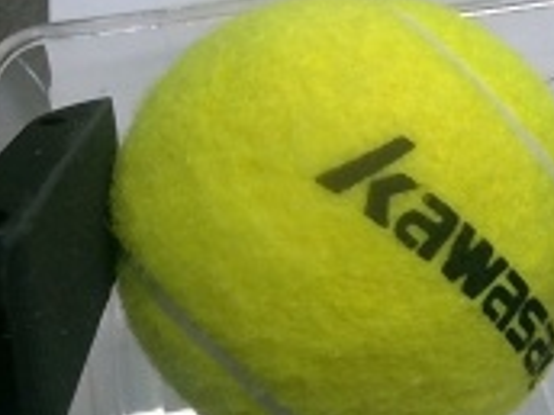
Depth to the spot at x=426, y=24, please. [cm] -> approx. 7.7 centimeters
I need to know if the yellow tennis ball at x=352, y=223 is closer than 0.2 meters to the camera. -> yes
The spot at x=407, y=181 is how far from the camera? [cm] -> approx. 6.6 centimeters
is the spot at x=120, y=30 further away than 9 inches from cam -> no
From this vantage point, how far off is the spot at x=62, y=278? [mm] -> approx. 79 millimeters
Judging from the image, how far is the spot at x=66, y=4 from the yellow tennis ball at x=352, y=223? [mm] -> approx. 191 millimeters
